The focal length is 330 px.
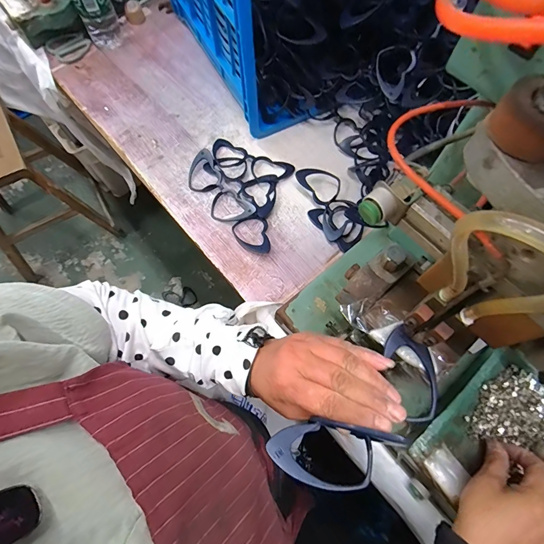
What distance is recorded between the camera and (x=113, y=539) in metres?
0.19

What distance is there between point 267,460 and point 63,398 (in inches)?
12.23

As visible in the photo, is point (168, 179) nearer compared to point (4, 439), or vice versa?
point (4, 439)

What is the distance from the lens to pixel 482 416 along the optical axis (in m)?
0.37

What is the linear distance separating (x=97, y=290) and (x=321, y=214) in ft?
1.12

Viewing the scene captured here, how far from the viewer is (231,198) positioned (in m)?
0.55

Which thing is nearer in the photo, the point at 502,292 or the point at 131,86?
the point at 502,292

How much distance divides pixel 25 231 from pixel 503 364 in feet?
4.29

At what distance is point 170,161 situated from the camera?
0.58 metres

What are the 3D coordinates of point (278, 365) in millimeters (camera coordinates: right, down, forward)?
(5, 74, 264)

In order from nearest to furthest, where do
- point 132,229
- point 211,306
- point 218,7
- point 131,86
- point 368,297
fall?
point 368,297, point 211,306, point 218,7, point 131,86, point 132,229

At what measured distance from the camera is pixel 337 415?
0.24 metres

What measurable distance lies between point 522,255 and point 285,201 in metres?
0.41

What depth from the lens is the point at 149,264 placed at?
1.32 m

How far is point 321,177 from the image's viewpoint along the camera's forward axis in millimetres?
554

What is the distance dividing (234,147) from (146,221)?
0.87m

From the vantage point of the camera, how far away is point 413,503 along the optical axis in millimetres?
388

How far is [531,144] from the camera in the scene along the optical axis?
0.14 meters

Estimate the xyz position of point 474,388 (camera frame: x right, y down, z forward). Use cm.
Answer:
(22.6, 13.0, 37.3)

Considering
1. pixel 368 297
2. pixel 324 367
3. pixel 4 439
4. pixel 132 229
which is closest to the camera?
pixel 4 439

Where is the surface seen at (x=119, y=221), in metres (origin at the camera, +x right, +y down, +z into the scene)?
(-0.611, -0.202, 1.337)

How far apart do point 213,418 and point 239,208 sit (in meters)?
0.34

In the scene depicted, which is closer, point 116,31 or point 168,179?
point 168,179
